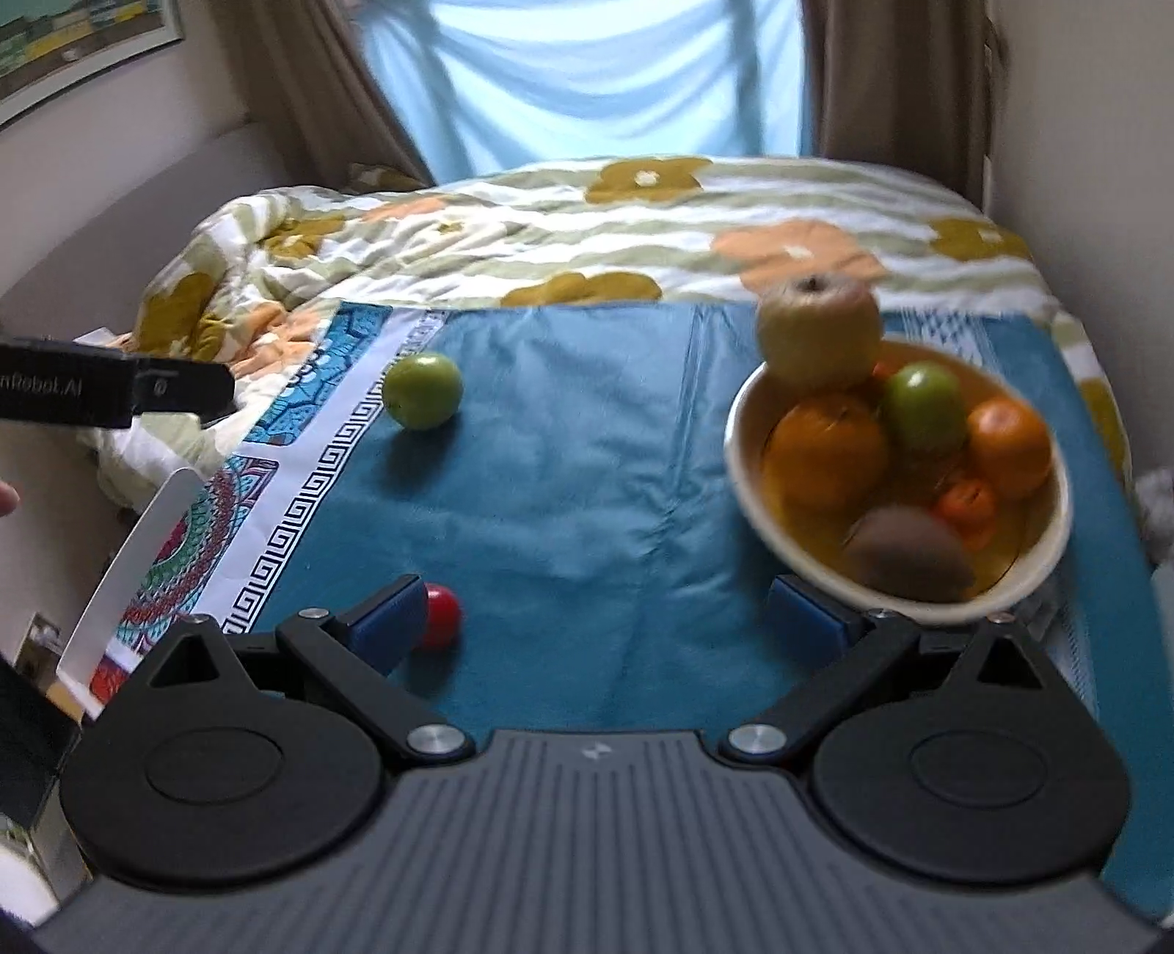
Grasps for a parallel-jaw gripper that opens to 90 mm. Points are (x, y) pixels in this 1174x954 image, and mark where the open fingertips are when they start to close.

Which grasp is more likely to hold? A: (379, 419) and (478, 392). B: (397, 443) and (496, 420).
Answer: A

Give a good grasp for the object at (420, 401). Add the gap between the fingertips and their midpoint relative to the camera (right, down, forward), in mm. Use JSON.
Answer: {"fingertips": [[371, 416], [486, 381]], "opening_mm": 88, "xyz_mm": [-116, -36, 371]}

